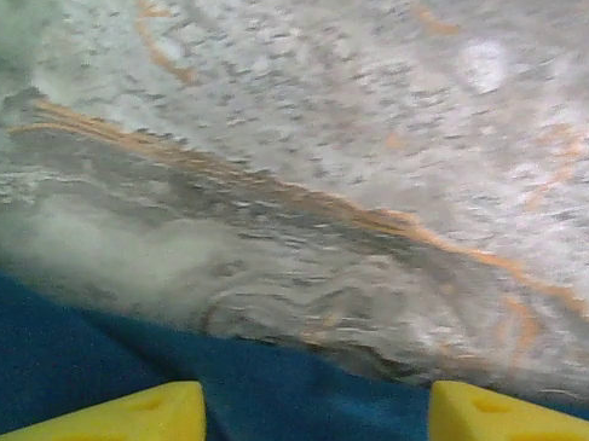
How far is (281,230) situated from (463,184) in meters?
0.040

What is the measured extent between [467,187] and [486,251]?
16 millimetres

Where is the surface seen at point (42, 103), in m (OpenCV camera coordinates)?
(-0.045, -0.021, 0.087)

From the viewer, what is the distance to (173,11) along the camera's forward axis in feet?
0.282

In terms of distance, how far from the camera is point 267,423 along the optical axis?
0.093 meters

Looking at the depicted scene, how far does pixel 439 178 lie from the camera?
0.326ft

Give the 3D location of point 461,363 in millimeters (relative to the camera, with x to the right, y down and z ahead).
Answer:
(40, 34, 111)

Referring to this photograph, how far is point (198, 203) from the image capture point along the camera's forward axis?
95mm

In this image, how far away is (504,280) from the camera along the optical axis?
0.351 ft

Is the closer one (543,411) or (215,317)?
(543,411)

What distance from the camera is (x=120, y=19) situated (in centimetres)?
8.5

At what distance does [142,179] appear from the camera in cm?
9.2

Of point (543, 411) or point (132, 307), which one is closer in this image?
point (543, 411)

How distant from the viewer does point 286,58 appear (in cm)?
9.0

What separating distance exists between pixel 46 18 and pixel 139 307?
56 millimetres

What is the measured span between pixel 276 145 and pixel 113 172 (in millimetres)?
31

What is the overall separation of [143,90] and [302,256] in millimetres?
45

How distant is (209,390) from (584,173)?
0.304ft

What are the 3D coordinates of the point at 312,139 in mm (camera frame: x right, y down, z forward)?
(4, -16, 94)

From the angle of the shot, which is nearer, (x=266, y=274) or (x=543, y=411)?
(x=543, y=411)

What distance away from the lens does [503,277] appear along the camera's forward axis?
10.7 cm
